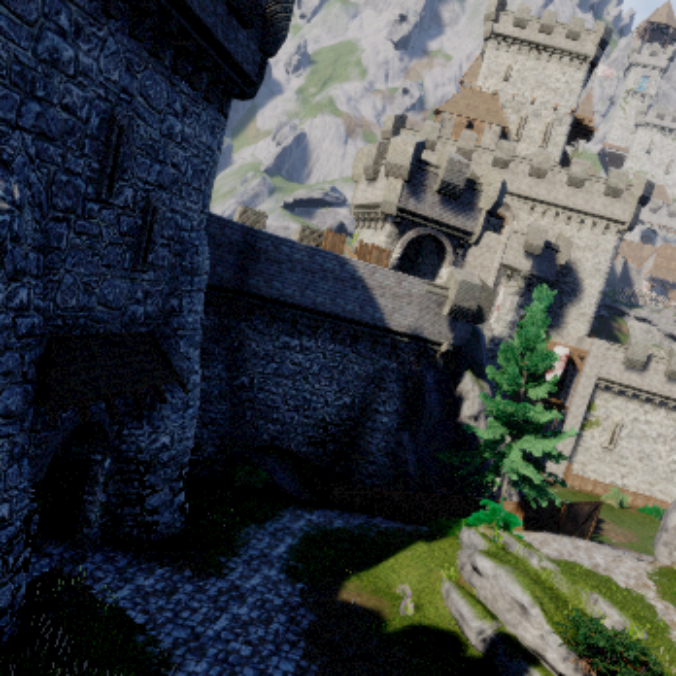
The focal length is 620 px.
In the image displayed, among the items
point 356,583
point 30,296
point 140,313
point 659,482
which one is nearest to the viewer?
point 30,296

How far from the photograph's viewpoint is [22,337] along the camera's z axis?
1231 centimetres

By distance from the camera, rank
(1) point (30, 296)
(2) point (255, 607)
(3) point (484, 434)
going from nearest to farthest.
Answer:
(1) point (30, 296)
(2) point (255, 607)
(3) point (484, 434)

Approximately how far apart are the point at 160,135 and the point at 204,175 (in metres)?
2.99

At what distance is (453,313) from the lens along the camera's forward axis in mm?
29344

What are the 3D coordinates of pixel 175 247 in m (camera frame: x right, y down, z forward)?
(-4.66, -2.50, 18.90)

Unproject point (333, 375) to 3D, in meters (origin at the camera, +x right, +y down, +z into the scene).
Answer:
(-0.15, 1.91, 28.98)

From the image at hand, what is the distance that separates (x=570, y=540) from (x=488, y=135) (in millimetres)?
45626

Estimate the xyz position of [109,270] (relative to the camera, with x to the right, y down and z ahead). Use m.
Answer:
(-5.52, -1.52, 15.88)

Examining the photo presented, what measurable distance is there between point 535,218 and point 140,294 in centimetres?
4008

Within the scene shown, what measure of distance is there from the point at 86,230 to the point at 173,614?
31.5 ft

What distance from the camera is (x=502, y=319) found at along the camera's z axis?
155 feet

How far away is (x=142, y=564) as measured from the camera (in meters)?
17.7

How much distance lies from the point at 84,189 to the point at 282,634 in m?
11.7

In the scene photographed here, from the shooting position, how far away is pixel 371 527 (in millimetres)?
24301

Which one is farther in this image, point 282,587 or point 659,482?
point 659,482

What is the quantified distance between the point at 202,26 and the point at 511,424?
1882cm

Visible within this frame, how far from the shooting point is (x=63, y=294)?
14.3m

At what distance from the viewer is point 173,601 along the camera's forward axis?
53.2 ft

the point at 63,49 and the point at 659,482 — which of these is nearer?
the point at 63,49

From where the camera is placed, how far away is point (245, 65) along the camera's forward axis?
19.3m

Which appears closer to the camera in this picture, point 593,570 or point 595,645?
point 595,645

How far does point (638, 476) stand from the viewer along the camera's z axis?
43.6 m
